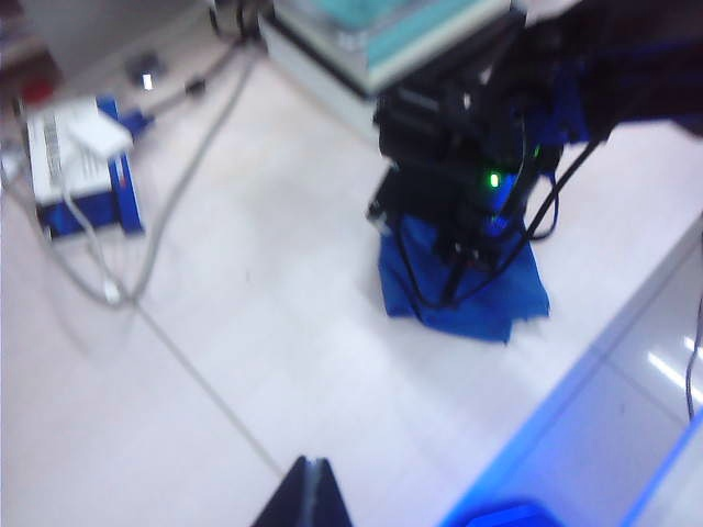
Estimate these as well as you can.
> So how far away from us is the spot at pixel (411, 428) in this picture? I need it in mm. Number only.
456
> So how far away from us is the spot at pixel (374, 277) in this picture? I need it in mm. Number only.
527
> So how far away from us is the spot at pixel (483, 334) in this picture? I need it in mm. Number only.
495
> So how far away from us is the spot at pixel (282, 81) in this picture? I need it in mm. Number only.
655
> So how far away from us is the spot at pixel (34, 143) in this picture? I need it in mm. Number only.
556
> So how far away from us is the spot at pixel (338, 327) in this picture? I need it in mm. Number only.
498
